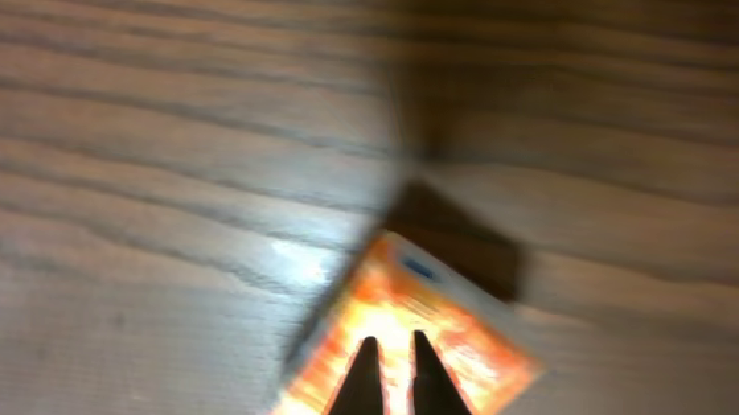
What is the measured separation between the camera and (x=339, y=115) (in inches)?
4.74

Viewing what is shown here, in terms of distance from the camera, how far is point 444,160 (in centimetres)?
12.2

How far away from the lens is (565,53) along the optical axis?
0.108 meters

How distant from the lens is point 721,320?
0.133m

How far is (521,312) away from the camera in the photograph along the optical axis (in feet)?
0.455

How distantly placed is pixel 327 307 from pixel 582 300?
0.083 metres

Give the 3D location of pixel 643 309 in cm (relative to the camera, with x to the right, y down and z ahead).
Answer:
(8.8, 3.3, 13.4)

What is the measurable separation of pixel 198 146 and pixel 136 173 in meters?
0.023

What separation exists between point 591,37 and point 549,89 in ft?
0.051

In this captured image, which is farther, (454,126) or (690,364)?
(690,364)

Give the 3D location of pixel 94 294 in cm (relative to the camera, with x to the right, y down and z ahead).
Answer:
(-9.6, 3.0, 15.2)

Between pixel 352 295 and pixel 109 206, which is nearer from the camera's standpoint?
pixel 352 295

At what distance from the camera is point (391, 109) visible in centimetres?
11.8

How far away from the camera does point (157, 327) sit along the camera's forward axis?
0.155 m

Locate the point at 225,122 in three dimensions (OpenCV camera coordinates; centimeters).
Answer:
(-4.1, -2.4, 12.4)

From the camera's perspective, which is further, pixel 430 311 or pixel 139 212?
pixel 139 212

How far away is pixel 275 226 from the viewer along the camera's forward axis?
0.445 feet

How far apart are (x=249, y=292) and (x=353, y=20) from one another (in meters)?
0.092

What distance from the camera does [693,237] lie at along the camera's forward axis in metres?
0.123

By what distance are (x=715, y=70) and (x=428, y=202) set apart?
3.20 inches

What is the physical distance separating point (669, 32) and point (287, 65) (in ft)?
0.321
